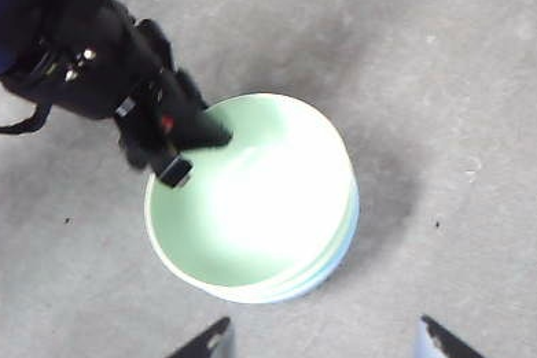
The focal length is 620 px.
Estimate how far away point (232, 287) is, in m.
0.372
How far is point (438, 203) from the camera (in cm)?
46.3
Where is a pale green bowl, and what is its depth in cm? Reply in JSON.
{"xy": [258, 211], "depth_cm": 44.3}
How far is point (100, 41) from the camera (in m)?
0.331
